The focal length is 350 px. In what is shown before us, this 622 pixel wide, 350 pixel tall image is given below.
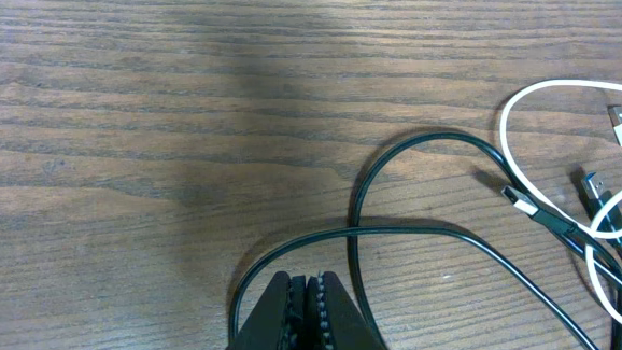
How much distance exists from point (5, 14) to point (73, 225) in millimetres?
113

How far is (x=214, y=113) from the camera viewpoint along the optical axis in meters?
0.177

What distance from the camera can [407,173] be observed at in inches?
7.46

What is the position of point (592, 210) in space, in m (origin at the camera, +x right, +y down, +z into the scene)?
(0.164, 0.021, 0.205)

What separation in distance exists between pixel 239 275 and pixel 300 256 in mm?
30

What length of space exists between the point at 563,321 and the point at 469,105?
127 mm

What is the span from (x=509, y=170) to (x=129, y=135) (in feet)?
0.667

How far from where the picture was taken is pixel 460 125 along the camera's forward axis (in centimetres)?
20.3

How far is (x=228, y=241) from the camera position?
16.5cm

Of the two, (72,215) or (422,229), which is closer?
(72,215)

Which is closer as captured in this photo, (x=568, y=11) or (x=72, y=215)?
(x=72, y=215)

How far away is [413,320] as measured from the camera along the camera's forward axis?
173mm

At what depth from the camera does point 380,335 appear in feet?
0.551

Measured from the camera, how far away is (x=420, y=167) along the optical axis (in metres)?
0.192

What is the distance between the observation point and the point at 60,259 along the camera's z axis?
150 mm

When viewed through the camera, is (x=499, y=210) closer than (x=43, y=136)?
No

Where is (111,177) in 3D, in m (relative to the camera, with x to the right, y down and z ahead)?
(-0.093, 0.001, 0.161)
